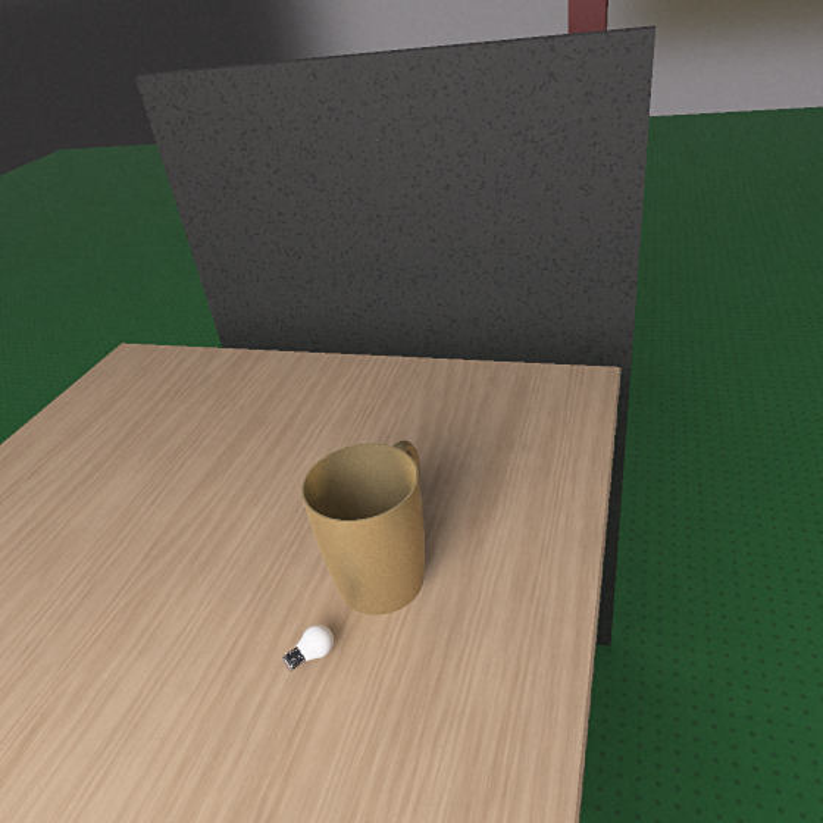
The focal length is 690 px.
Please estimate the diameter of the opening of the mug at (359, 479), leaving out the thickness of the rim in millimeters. approx. 76 millimeters
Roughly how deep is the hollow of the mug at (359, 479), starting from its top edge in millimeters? approx. 92 millimeters
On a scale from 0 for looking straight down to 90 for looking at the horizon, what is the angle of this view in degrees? approx. 55°
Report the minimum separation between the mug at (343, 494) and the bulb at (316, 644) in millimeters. approx. 26 millimeters
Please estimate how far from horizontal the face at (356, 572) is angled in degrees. approx. 86°
